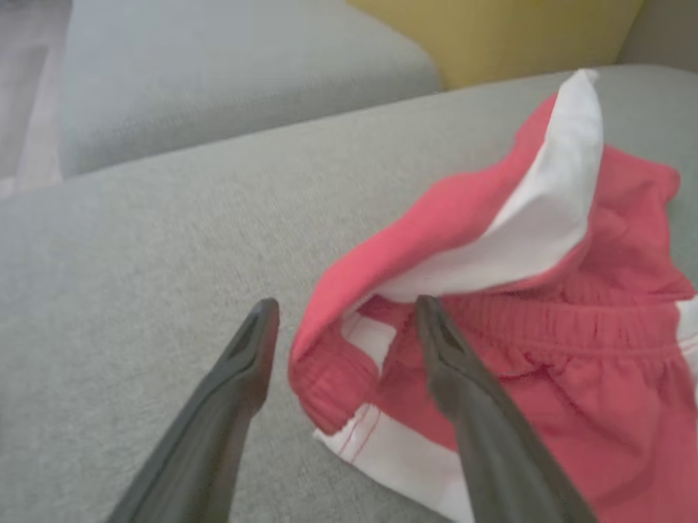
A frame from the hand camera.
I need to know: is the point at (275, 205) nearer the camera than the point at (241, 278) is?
no
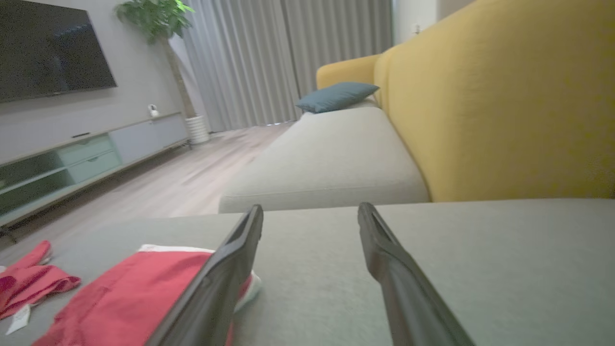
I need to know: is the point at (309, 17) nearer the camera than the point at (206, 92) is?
yes
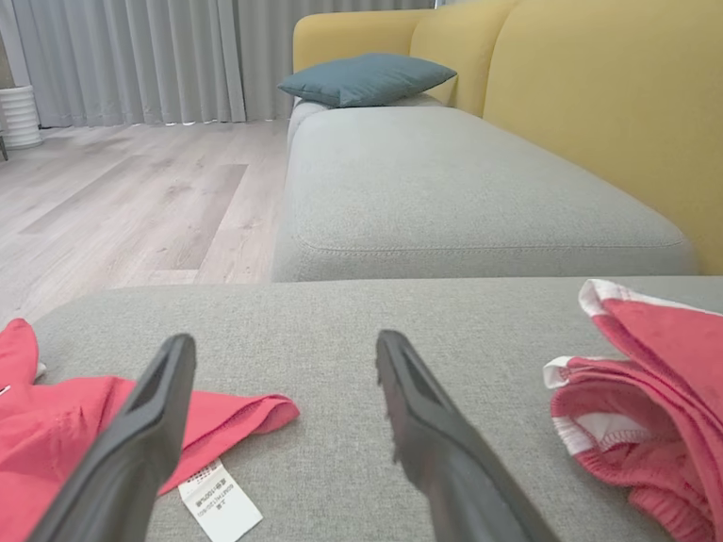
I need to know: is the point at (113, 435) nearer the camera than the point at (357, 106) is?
yes
